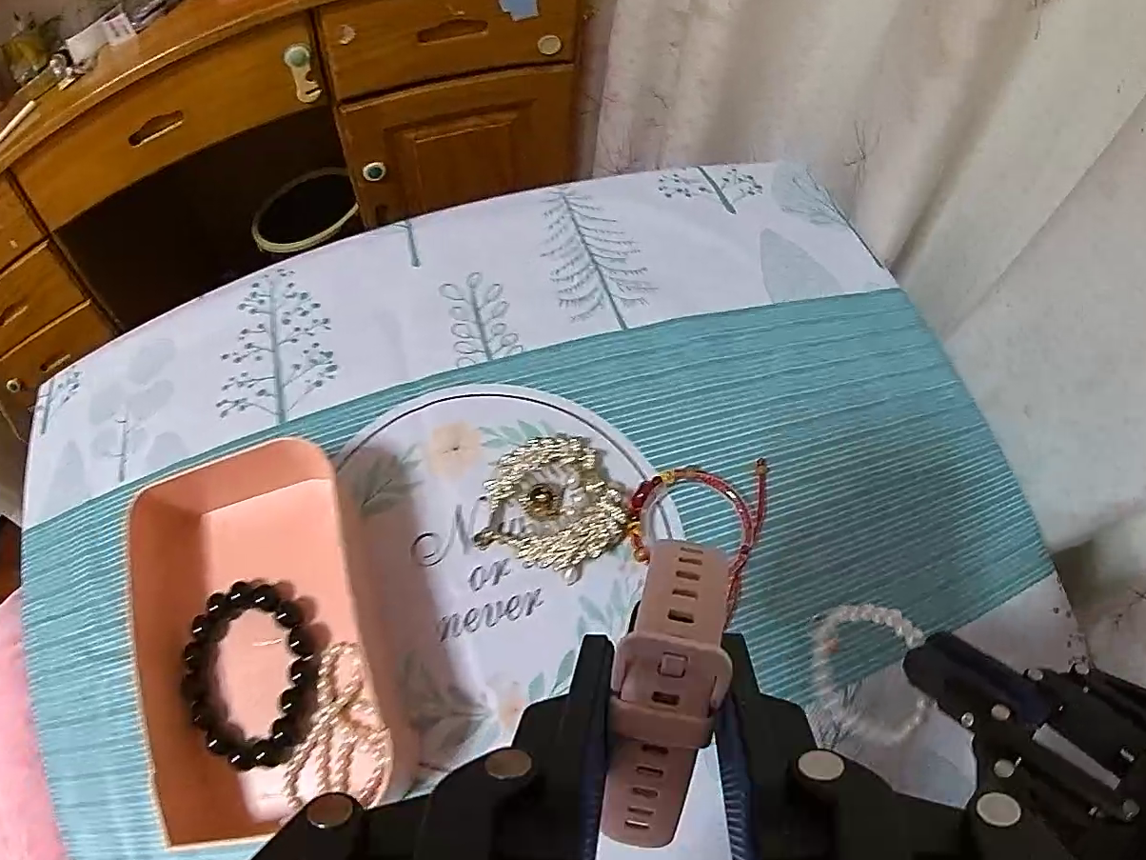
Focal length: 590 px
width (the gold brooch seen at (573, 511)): 7.5 cm.
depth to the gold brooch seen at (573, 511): 29.0 cm.
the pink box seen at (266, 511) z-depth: 26.6 cm.
